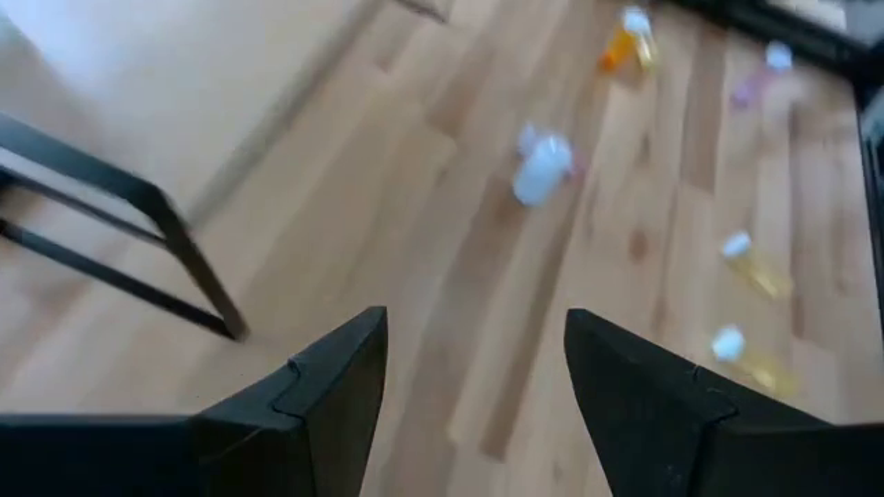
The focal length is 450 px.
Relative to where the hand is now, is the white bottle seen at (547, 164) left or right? right
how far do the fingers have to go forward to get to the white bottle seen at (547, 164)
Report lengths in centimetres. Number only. 26.8
